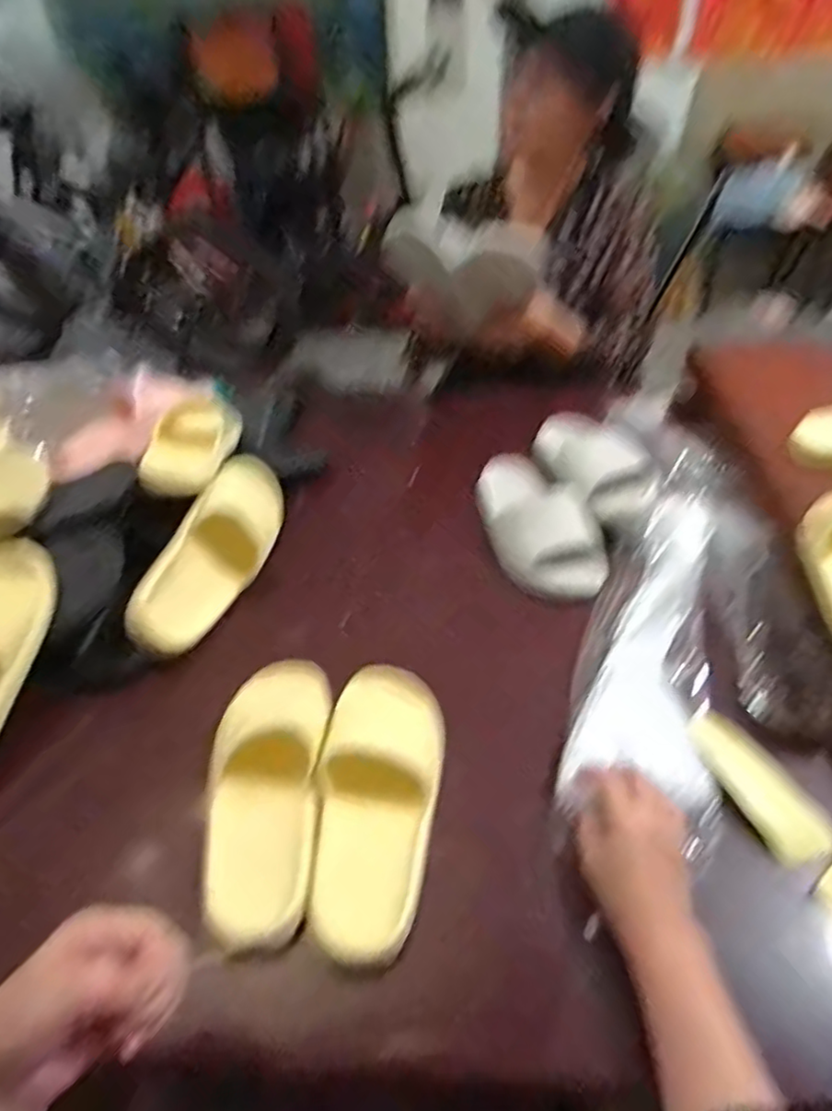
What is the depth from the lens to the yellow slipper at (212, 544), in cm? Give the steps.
Edges: (271, 470), (146, 653)
Real span across the line of sight ≈ 25.4 cm
Span in the image = √((271 - 146)² + (653 - 470)²) = 222 px
Focal length ≈ 640 px
Depth = focal length · real span / span in the image = 640 · 25.4 / 222 = 73.2 cm
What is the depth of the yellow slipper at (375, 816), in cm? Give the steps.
Edges: (397, 667), (344, 965)
Real span across the line of sight ≈ 25.4 cm
Span in the image = √((397 - 344)² + (965 - 667)²) = 303 px
Depth = focal length · real span / span in the image = 640 · 25.4 / 303 = 53.7 cm
